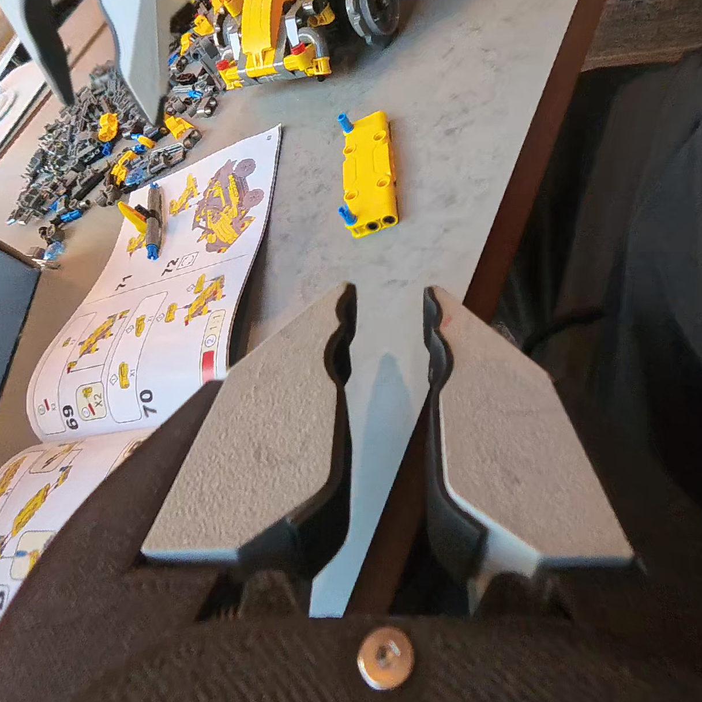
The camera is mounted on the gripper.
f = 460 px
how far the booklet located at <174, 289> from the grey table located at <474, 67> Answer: 18.7 cm
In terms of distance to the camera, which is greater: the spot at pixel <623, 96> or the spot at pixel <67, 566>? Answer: the spot at pixel <623, 96>
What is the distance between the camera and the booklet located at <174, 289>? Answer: 24.6 cm
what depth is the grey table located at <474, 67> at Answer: 21.9 cm
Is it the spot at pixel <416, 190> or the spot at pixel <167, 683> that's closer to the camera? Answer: the spot at pixel <167, 683>
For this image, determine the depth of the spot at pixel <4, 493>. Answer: 22.3 cm
